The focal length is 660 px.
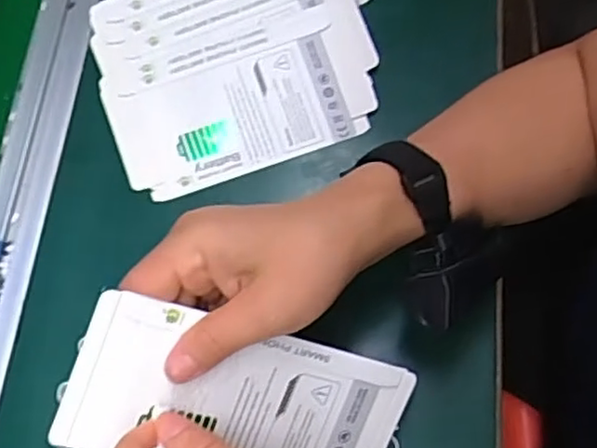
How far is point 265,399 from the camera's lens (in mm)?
332

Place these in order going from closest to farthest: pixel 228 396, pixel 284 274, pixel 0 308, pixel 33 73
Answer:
pixel 284 274 → pixel 228 396 → pixel 0 308 → pixel 33 73

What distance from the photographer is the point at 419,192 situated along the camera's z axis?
0.333m

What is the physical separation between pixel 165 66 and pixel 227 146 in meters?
0.069

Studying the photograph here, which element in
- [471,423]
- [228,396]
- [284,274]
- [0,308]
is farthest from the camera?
[0,308]

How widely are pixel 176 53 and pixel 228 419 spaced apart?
254mm

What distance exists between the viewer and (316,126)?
45.0cm

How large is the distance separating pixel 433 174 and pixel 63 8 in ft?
1.078

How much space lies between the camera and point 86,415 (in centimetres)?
30.0

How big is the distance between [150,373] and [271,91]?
0.222 m

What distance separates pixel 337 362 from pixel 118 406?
0.109 m

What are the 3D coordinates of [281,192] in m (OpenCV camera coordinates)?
(-0.011, -0.021, 0.442)

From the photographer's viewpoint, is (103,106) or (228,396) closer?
(228,396)

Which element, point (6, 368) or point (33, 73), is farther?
point (33, 73)

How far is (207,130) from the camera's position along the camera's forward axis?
0.449m

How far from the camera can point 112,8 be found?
46.5 cm

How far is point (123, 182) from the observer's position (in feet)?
1.471

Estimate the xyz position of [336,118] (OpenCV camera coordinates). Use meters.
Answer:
(0.026, -0.071, 0.451)

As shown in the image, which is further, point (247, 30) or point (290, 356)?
point (247, 30)

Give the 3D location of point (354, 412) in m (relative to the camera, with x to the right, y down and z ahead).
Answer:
(0.030, 0.100, 0.350)

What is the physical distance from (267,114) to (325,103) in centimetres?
4.0

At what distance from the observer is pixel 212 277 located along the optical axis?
0.981 feet

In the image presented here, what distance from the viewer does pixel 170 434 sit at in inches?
11.46
